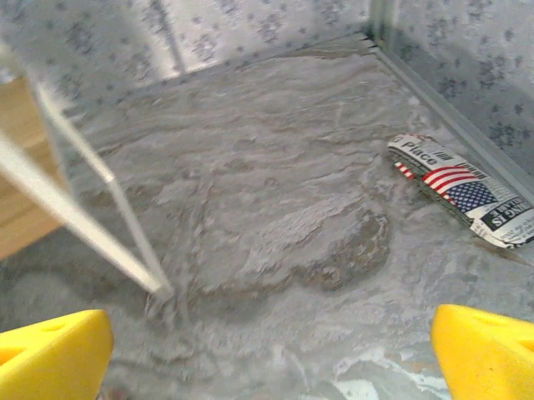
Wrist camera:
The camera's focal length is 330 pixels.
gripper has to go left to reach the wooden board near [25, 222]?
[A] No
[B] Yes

B

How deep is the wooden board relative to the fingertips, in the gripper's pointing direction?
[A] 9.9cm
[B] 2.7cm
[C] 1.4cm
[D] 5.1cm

A

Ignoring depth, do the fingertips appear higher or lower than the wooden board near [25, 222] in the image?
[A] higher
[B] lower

B

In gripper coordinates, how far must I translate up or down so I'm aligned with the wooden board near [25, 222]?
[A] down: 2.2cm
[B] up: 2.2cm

A

